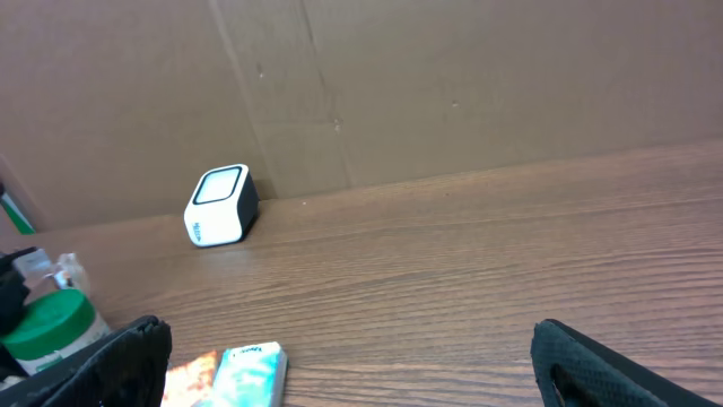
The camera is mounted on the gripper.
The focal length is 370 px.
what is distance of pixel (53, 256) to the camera roughly 689 millimetres
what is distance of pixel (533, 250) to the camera roughly 389 millimetres
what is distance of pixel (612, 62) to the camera roughly 493 millimetres
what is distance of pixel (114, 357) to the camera roughly 74 millimetres
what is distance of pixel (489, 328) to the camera roughly 313 millimetres
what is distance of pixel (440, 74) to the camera roughly 542 millimetres
